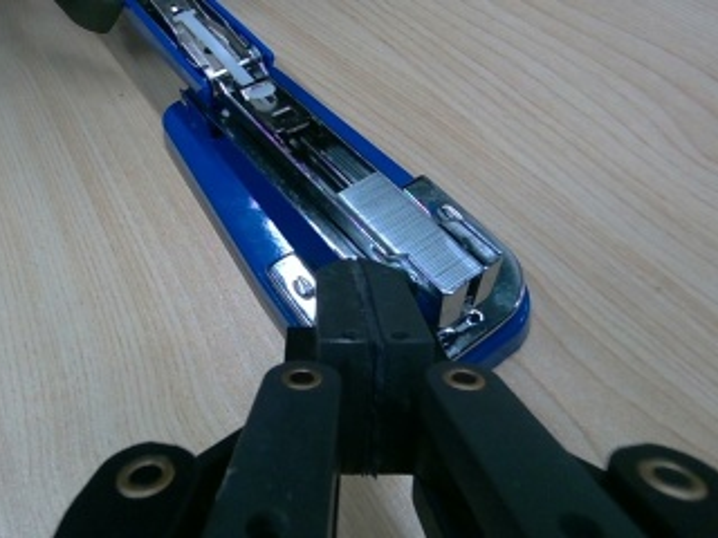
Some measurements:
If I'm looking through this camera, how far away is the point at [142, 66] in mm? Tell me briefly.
Close to 199 mm.
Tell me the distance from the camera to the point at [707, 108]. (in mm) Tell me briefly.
The point at [707, 108] sits about 177 mm away.
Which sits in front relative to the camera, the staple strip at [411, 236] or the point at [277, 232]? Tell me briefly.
The staple strip at [411, 236] is closer to the camera.
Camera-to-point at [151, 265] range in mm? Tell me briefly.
About 144 mm from the camera.
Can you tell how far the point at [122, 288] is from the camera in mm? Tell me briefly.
It's roughly 139 mm from the lens.
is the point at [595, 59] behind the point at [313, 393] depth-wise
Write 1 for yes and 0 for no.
1
